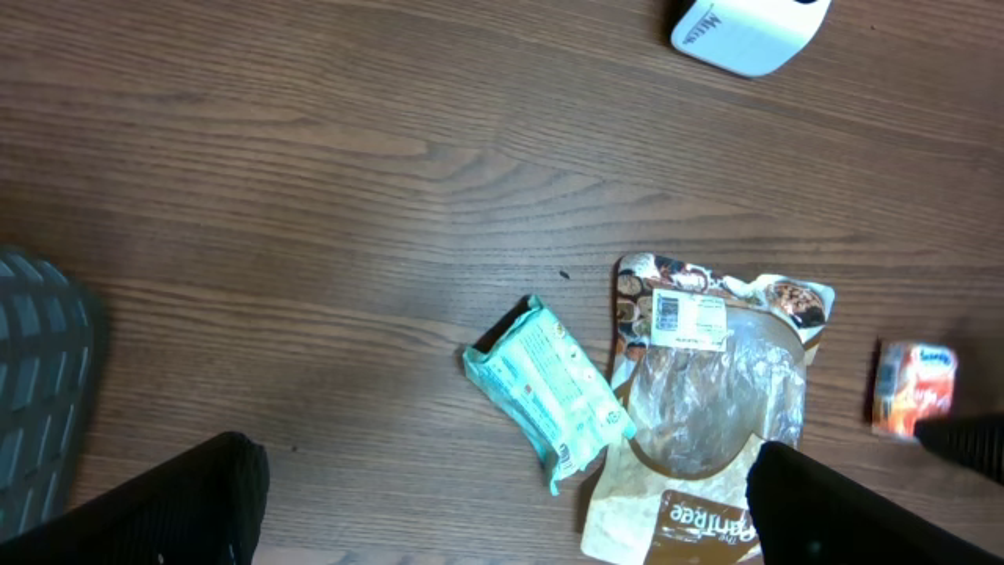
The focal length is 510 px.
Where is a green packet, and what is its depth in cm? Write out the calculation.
Position in the image: (535, 374)
Endpoints: (512, 417), (590, 361)
Span in the image = √((590 − 512)² + (417 − 361)²) = 96 px
Actual span ≈ 6.5 cm
Distance from the camera = focal length × actual span ÷ span in the image = 510 × 6.5 ÷ 96 = 34.5 cm
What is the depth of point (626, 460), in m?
0.36
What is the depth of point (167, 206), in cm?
32.2
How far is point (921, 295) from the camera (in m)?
0.44
